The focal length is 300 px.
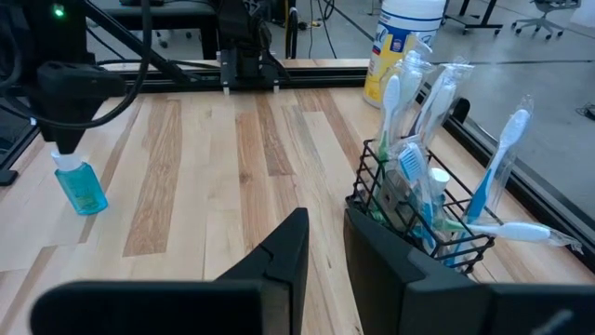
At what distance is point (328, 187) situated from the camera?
44.0 cm

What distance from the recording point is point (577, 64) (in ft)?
11.73

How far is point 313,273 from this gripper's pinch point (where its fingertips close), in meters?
0.24

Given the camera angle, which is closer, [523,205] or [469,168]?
[523,205]

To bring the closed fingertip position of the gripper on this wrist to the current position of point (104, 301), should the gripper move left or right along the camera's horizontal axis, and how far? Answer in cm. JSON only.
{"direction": "left", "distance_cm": 3.3}

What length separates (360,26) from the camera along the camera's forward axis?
4.04 metres

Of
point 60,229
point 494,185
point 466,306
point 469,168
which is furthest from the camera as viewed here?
point 469,168

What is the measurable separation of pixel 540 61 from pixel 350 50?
236.2cm

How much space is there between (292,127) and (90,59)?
1.080 ft

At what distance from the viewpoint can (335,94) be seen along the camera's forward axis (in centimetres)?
67.7

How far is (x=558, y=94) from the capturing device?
290.5 cm

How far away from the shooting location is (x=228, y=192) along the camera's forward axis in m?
0.42

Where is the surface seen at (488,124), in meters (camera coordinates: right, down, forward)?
(1.526, -0.356, 2.393)

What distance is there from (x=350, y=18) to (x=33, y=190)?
460.0 centimetres

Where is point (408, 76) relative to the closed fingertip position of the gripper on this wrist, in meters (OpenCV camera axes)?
(0.089, -0.101, 0.162)

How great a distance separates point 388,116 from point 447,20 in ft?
18.07

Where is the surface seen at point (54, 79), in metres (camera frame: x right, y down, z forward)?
(-0.195, -0.071, 0.239)

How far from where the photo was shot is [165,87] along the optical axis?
626mm

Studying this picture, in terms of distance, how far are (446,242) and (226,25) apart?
52.8 cm

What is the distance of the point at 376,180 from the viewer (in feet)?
1.11

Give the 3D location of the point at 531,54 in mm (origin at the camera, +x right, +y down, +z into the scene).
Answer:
(2970, -1453, 3797)

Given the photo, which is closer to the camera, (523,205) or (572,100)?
(523,205)

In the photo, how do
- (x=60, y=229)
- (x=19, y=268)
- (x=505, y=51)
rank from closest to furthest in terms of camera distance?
(x=19, y=268)
(x=60, y=229)
(x=505, y=51)

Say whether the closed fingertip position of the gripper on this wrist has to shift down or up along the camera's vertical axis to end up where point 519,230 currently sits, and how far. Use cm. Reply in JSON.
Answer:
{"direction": "down", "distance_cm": 3.0}

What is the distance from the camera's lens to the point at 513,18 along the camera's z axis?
15.309 feet

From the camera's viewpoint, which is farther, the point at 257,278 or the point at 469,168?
the point at 469,168

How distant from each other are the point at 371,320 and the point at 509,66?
14.085 ft
